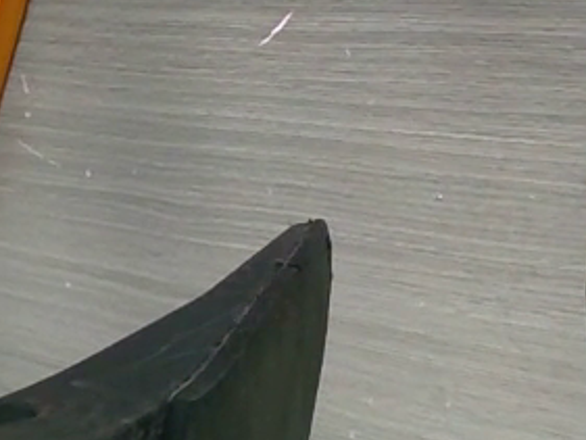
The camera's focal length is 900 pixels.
Operator: Which object lies further away from the lens, the spot at (x=511, y=372) or the spot at (x=65, y=205)? Return JSON.
Robot: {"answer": "spot at (x=65, y=205)"}
Operator: Give me the range from the camera to the spot at (x=76, y=217). I need it in cm. Return JSON.
Robot: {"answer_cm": 55.2}
Operator: Distance of the spot at (x=305, y=249) from the lens, in cm? Return JSON.
Robot: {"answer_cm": 13.6}
Operator: Which of the spot at (x=359, y=295) and the spot at (x=562, y=74) is the camera farther from? Return JSON.
Robot: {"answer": "spot at (x=359, y=295)"}
Operator: how far away is the spot at (x=217, y=15) from the spot at (x=76, y=217)
I need it in cm. Return JSON.
Robot: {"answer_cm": 16.2}
Operator: What is the depth value of the spot at (x=217, y=15), in cm? Return JSON.
Robot: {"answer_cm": 45.4}
Operator: need distance the spot at (x=511, y=372) to the spot at (x=305, y=249)
I need it in cm. Return JSON.
Robot: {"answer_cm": 28.6}
